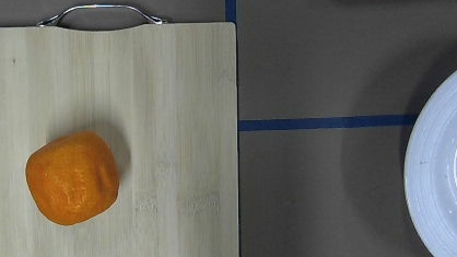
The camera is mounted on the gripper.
What's the minimum gripper opening that fits around the orange @ (72, 177)? Answer in inches. Round it. Leave out the unit. 3
Depth to the orange @ (72, 177), please. Answer in inches. Round it. Leave out the unit. 15
